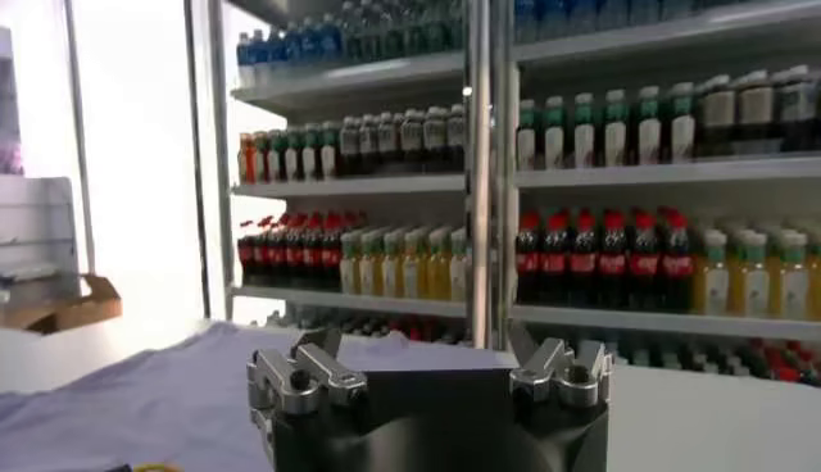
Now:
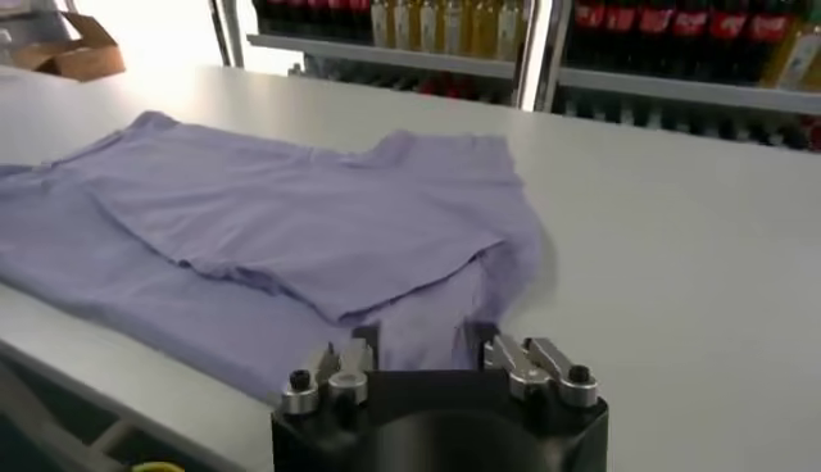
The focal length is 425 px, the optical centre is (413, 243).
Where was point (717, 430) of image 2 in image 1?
out of view
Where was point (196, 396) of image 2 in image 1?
out of view
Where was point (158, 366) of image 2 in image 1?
out of view
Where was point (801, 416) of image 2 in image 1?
out of view
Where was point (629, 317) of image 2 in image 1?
out of view
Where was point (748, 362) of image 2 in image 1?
out of view
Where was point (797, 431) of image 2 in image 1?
out of view
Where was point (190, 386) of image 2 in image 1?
out of view
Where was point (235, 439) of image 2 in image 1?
out of view
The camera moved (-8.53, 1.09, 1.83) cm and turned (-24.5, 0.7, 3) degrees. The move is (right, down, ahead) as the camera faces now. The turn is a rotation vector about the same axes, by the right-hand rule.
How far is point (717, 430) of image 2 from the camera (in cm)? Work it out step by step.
In image 1: out of view, so can't triangulate
Depth ≈ 25.2 cm
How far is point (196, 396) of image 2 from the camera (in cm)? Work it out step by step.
In image 1: out of view, so can't triangulate
Depth ≈ 26.7 cm
